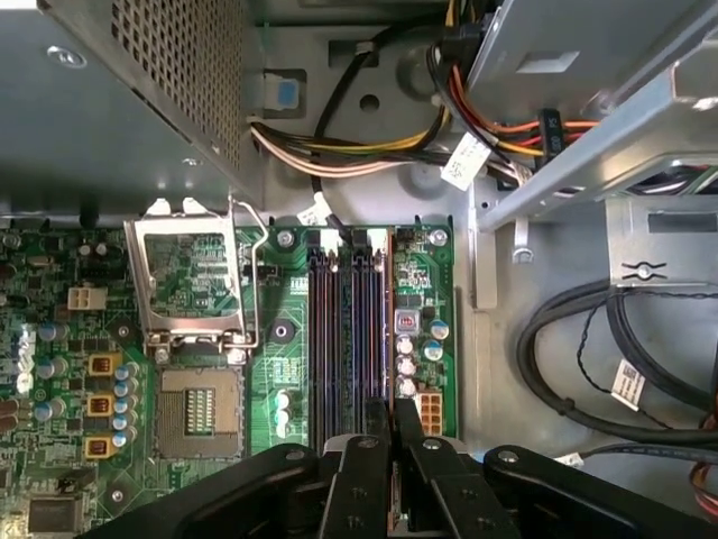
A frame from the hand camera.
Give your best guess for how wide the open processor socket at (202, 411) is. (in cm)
Around 4.0 cm.
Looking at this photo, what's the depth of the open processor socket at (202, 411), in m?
Around 0.205 m.
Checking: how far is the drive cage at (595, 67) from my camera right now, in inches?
Around 6.3 in.
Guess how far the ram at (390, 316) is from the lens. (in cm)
Around 20.1 cm.
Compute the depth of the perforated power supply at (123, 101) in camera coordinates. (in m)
Around 0.104 m.
